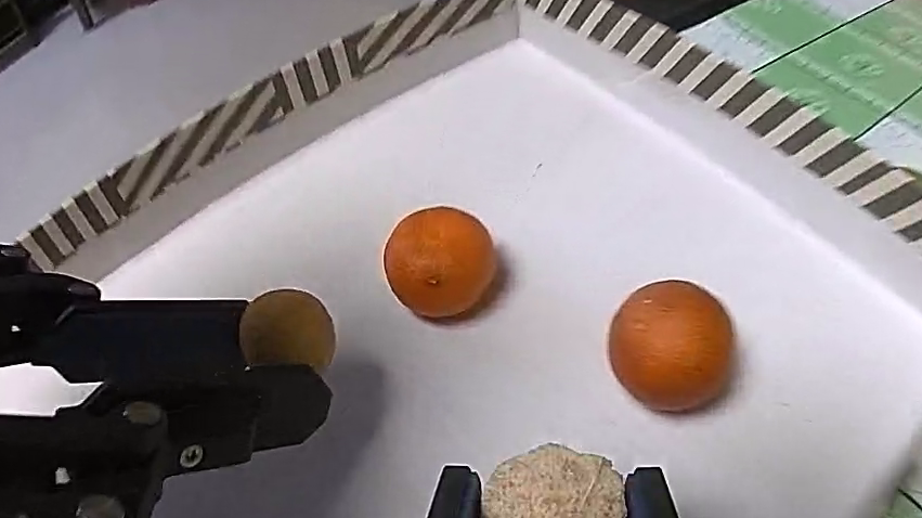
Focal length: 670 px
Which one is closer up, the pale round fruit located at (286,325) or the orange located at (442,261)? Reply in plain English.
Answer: Of the pale round fruit located at (286,325) and the orange located at (442,261), nearest the camera position is the pale round fruit.
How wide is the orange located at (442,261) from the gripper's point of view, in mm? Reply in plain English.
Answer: A grasp on the orange located at (442,261) requires a jaw opening of about 31 millimeters.
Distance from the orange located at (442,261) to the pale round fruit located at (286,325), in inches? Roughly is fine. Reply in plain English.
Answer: The distance of the pale round fruit located at (286,325) from the orange located at (442,261) is about 2 inches.
